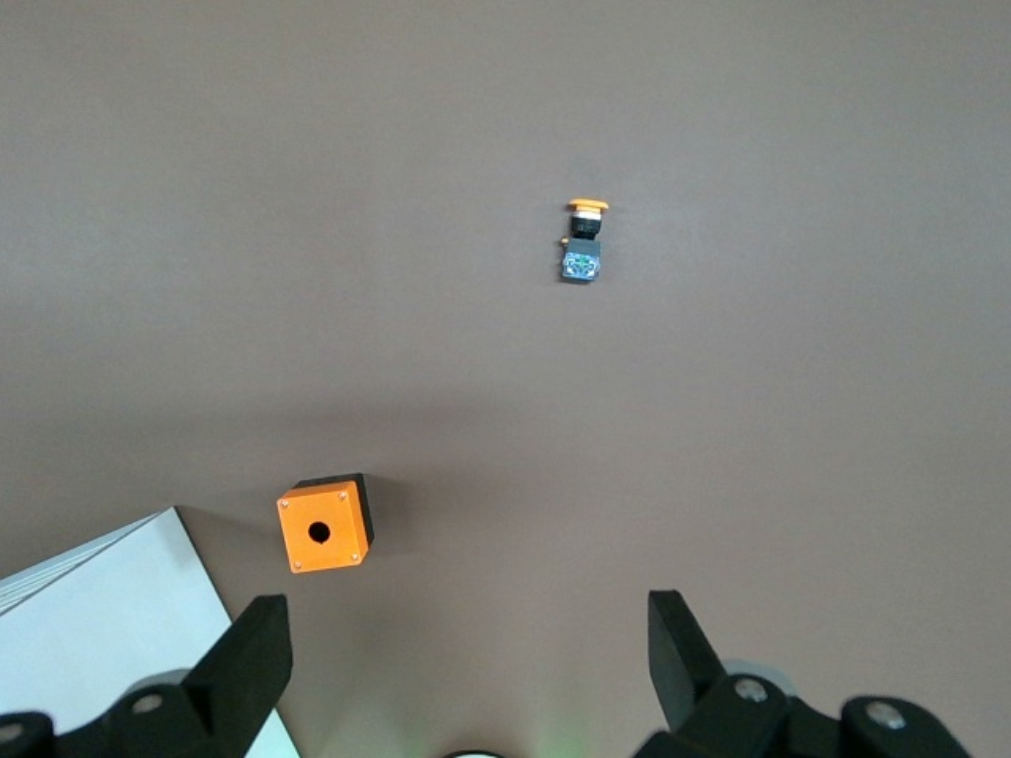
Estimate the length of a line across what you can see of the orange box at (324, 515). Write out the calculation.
Physical span ~ 8.9 cm
Endpoints: (318, 479), (334, 568)
Apparent span = sqrt((334 - 318)**2 + (568 - 479)**2) = 90 px
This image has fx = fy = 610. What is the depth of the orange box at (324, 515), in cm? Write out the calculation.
Depth = focal length * physical span / apparent span = 610 * 8.9 / 90 = 60.3 cm
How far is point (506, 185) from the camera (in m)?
0.612
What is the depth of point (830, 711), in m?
0.686
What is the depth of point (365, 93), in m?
0.602
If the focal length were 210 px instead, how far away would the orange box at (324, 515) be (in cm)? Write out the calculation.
Depth = focal length * physical span / apparent span = 210 * 8.9 / 90 = 20.8 cm
